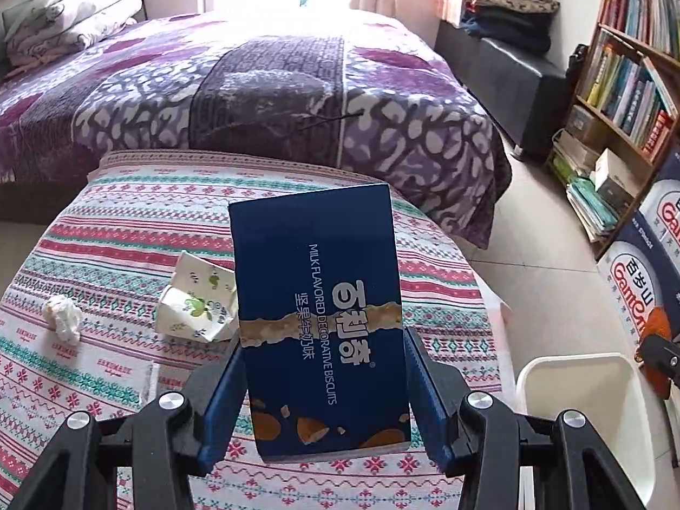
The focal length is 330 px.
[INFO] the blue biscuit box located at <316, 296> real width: 5.2 cm
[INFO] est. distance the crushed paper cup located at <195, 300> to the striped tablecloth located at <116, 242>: 16.3 cm
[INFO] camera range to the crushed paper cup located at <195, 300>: 28.9 cm
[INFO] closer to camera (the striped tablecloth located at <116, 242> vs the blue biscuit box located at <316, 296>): the blue biscuit box
